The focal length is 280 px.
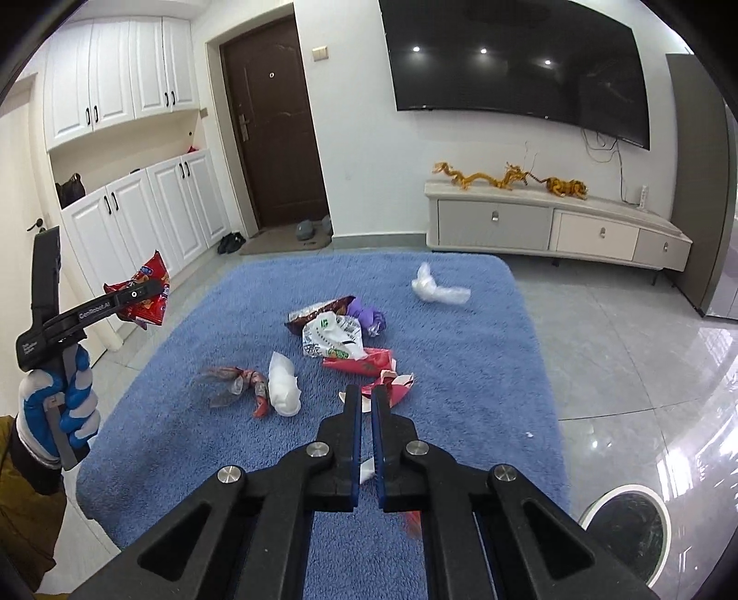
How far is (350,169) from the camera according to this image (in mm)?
1452

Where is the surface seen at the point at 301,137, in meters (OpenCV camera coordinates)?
(-0.504, -1.464, 1.882)

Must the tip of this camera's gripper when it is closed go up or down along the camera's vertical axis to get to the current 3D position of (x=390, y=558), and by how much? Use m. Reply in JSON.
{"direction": "down", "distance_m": 0.141}

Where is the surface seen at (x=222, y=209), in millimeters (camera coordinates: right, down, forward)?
(-1277, -996, 2175)

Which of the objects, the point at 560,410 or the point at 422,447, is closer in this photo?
the point at 422,447

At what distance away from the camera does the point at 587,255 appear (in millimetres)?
1135

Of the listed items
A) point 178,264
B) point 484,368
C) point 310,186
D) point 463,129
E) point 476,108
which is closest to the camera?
point 484,368

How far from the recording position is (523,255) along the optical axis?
1.459 metres

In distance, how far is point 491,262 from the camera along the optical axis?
46.6cm

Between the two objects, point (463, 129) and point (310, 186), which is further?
point (310, 186)

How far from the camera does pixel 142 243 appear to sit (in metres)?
1.425

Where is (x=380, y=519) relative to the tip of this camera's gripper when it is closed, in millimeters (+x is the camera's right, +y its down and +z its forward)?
(12, 120, 56)

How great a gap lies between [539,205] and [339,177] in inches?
43.43

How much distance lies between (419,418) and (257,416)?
16.8 cm

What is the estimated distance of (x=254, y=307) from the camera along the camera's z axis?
18.19 inches

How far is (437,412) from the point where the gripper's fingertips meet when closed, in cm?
15.5

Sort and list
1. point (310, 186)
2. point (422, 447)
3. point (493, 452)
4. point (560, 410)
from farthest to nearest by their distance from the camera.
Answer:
point (310, 186)
point (560, 410)
point (493, 452)
point (422, 447)

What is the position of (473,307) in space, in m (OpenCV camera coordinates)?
(0.151, -0.019, 0.373)

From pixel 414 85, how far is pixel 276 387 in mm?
1463

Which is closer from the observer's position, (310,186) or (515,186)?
(515,186)

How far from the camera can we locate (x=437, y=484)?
65 mm

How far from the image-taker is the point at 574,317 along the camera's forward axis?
0.992m

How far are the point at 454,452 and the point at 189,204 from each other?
7.803ft

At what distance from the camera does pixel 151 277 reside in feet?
0.767

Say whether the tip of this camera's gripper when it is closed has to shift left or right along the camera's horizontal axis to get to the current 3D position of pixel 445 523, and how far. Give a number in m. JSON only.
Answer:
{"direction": "right", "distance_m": 0.018}

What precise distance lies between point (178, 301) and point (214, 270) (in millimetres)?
403

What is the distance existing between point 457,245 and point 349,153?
788mm
